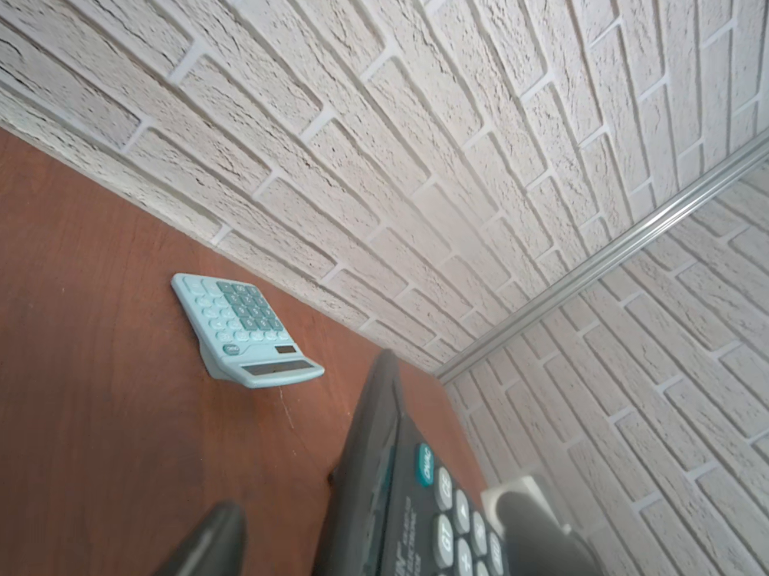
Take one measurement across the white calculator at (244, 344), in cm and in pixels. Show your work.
Actual span ≈ 14.8 cm
Endpoints: (186, 273), (278, 385)
Span in the image = √((278 − 186)² + (385 − 273)²) = 145 px
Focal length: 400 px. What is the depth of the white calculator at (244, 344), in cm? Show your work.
Distance from the camera = focal length × actual span ÷ span in the image = 400 × 14.8 ÷ 145 = 40.8 cm
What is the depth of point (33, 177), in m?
0.35
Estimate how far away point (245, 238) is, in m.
0.54
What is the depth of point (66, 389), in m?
0.26
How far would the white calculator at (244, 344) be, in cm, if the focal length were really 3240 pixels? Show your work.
Distance from the camera = focal length × actual span ÷ span in the image = 3240 × 14.8 ÷ 145 = 330.7 cm
